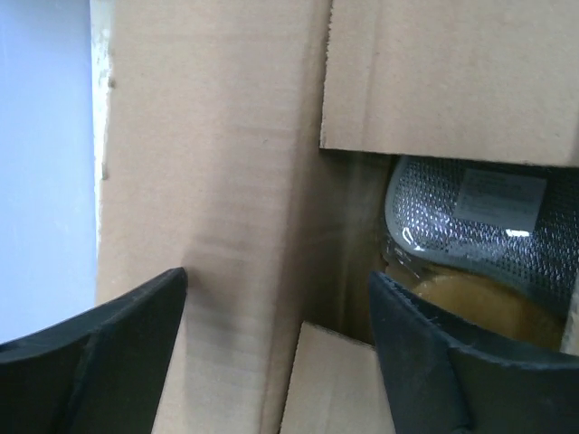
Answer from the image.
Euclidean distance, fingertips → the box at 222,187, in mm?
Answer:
43
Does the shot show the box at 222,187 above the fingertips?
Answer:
yes
